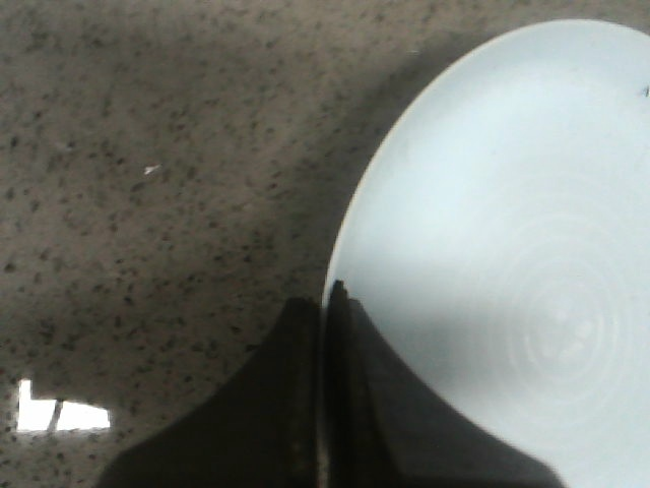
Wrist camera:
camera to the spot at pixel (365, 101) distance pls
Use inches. Approximately 6.7 in.
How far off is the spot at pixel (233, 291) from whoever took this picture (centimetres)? About 15.4 cm from the camera.
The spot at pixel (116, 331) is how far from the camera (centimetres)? It's 14.5 cm away.
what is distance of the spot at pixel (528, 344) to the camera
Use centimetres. That's 17.4 cm.
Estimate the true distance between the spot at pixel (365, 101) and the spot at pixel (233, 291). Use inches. roughly 3.0 in
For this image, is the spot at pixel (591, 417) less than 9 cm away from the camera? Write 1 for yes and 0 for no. 0
